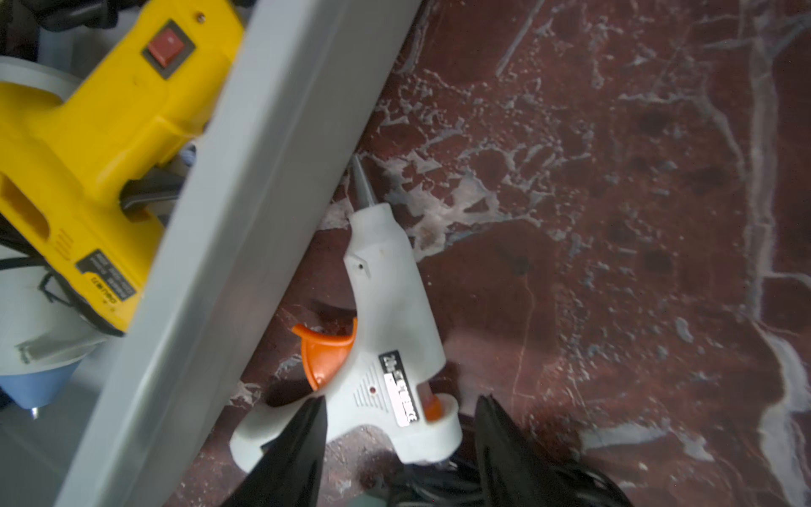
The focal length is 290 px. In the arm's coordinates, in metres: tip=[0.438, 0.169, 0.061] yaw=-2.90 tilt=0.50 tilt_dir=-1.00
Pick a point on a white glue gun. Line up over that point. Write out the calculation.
White glue gun: at (370, 370)
Going straight down, the gripper lands at: (410, 380)
Error right in the picture ≈ -0.018 m
Error up in the picture ≈ 0.002 m
Picture right, in the arm's axes = (cos(yaw), sin(yaw)) = (cos(-2.90), sin(-2.90)) = (-0.971, -0.239)
Picture up, in the arm's axes = (-sin(yaw), cos(yaw)) = (0.239, -0.971)
Move = error right * picture right + error up * picture up = -0.018 * (-0.971, -0.239) + 0.002 * (0.239, -0.971) = (0.018, 0.002) m
Goal = tip + move = (0.438, 0.169) + (0.018, 0.002) = (0.456, 0.171) m
Distance to move = sqrt(0.018^2 + 0.002^2) = 0.018 m
Lined up before the move (within 0.02 m)? 0.018 < 0.02, so yes
